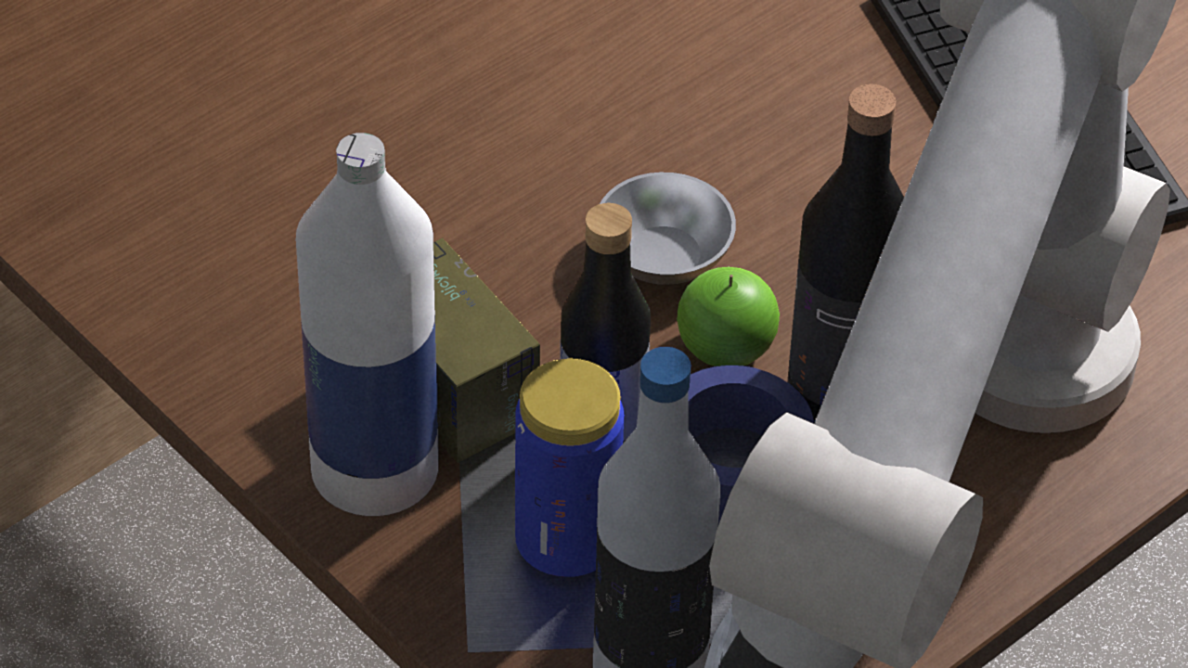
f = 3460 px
(1) Grasp planning: width of the bottle at (368, 337)? Report lengths in m.
Solution: around 0.09 metres
(2) From where this photo was taken, how far away is the bowl at (674, 225)? Report lengths in m.
Solution: around 2.55 metres
